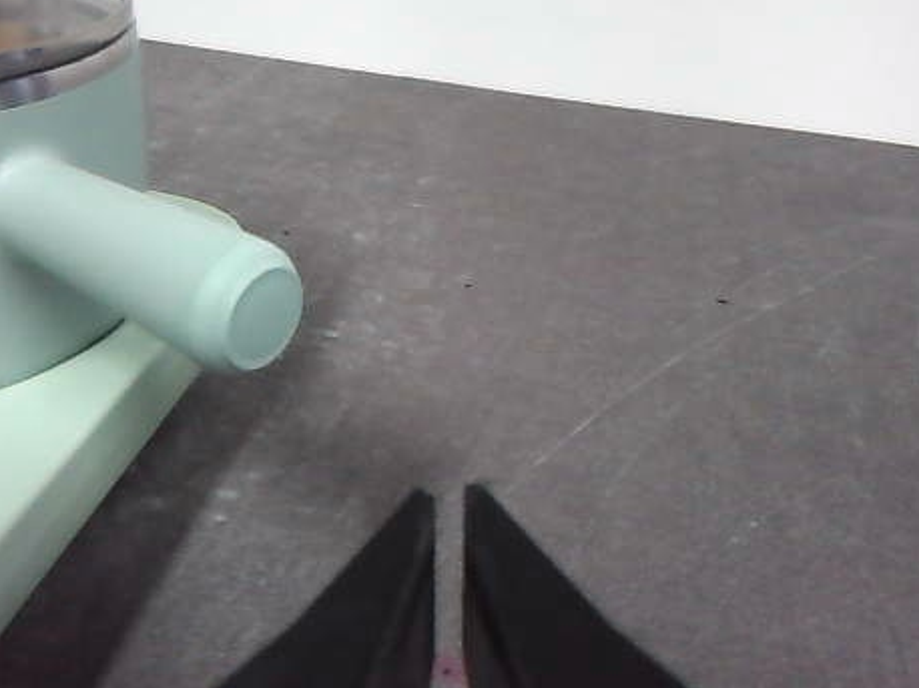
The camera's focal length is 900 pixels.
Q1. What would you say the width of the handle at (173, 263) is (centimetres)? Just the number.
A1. 2.9

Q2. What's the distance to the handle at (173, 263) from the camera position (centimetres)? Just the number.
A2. 19.9

